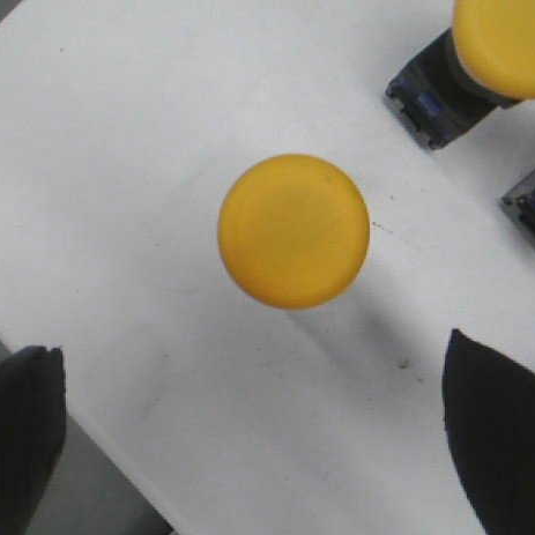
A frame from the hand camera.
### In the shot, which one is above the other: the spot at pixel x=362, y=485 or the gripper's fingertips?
the gripper's fingertips

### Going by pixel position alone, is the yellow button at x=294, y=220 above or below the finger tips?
above

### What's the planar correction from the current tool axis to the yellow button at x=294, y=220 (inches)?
right 0.4 in, up 1.2 in

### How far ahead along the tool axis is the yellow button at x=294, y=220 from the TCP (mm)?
about 37 mm

